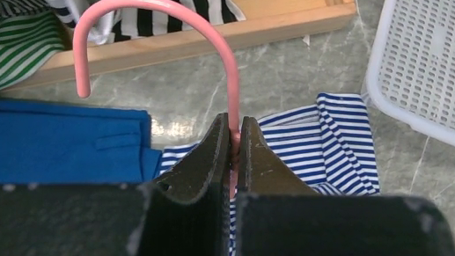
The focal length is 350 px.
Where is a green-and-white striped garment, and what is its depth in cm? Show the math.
Position in the image: (13, 47)
Edges: (6, 18), (21, 80)
Size in pixels = sqrt((21 - 6)^2 + (80 - 18)^2) = 64 px
Real size ≈ 7.1 cm
Depth = focal length * real size / size in pixels = 350 * 7.1 / 64 = 38.8 cm
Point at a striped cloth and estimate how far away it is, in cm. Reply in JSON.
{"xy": [322, 139], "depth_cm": 43.5}
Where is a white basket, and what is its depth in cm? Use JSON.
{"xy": [451, 71], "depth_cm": 50.4}
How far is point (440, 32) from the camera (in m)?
0.514
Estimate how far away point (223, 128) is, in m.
0.126
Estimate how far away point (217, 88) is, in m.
0.444
